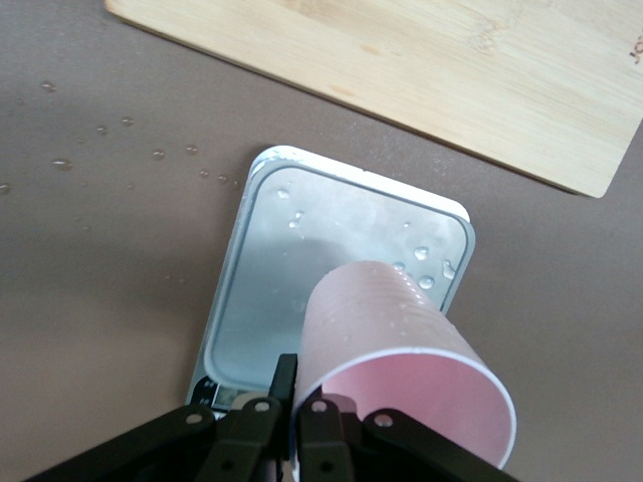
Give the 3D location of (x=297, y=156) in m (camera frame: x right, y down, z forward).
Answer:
(-0.015, -0.050, 0.220)

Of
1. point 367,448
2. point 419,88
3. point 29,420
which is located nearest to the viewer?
point 367,448

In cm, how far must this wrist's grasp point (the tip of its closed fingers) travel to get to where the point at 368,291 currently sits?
5.3

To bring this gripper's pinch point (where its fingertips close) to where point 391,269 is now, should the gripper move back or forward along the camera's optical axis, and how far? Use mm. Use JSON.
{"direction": "forward", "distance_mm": 23}

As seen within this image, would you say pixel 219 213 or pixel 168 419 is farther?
pixel 219 213

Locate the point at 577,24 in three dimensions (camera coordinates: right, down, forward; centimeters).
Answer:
(15.5, -13.5, 23.7)

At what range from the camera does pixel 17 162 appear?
0.732ft

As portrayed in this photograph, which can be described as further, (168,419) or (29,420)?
(29,420)

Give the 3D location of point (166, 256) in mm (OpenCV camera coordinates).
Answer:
(-103, 7, 251)

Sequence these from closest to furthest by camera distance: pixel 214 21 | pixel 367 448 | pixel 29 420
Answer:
pixel 367 448 → pixel 214 21 → pixel 29 420

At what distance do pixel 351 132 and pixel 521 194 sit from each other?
5.27 inches

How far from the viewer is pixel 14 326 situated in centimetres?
24.9

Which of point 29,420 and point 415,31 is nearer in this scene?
point 415,31

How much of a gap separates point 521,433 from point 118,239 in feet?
1.198

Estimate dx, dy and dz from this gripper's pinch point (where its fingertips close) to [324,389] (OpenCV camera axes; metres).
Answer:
(0.010, 0.005, 0.018)

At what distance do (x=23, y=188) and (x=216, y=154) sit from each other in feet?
0.373

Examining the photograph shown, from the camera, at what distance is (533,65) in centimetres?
24.0

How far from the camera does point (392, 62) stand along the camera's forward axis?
226 millimetres

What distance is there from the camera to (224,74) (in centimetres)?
22.7

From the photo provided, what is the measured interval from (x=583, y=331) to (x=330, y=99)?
28.1cm

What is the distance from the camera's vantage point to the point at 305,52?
0.217 m

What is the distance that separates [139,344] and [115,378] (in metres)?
0.031

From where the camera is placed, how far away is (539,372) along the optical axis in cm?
32.8

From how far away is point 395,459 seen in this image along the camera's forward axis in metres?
0.101

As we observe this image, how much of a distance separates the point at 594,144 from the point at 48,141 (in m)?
0.345

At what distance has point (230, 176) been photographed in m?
0.244

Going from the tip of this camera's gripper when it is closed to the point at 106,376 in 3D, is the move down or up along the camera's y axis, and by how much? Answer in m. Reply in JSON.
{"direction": "down", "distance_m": 0.028}
